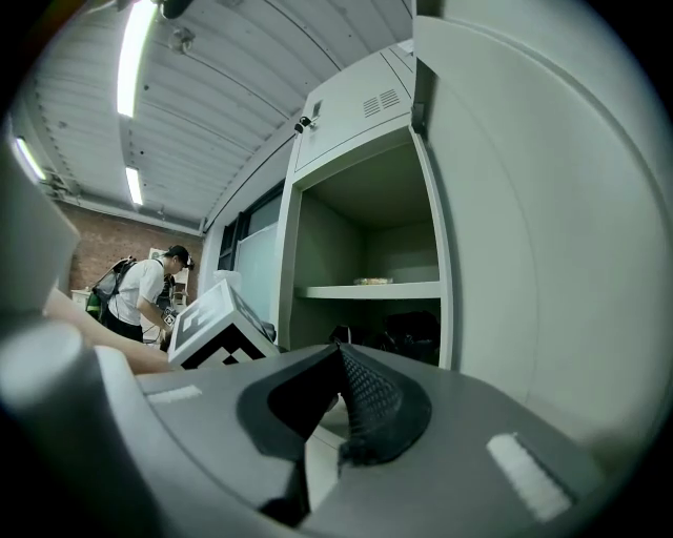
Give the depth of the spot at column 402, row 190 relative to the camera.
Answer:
Along the camera's viewing axis, the spot at column 402, row 190 is 32.1 cm out.
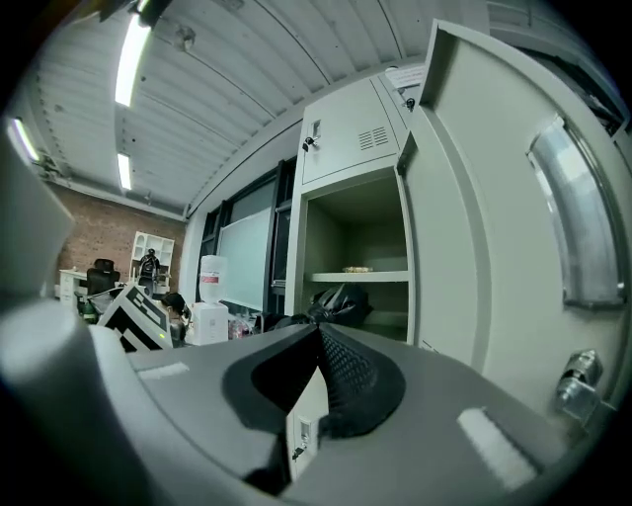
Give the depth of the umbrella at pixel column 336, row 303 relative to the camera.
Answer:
Along the camera's viewing axis, the umbrella at pixel column 336, row 303 is 22.4 cm out.
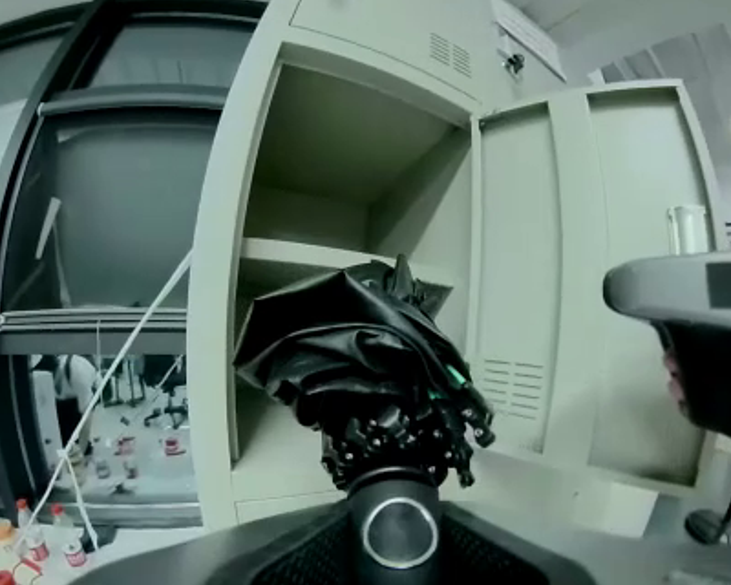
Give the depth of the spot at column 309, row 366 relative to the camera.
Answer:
Along the camera's viewing axis, the spot at column 309, row 366 is 9.8 cm out.
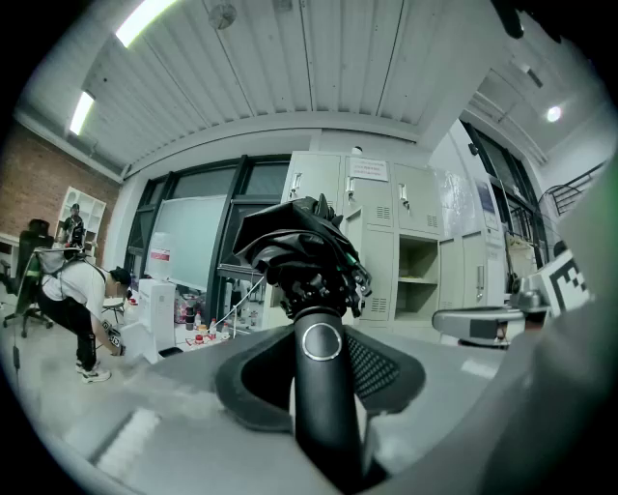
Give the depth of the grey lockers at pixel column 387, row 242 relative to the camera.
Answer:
Along the camera's viewing axis, the grey lockers at pixel column 387, row 242 is 63.1 cm out.
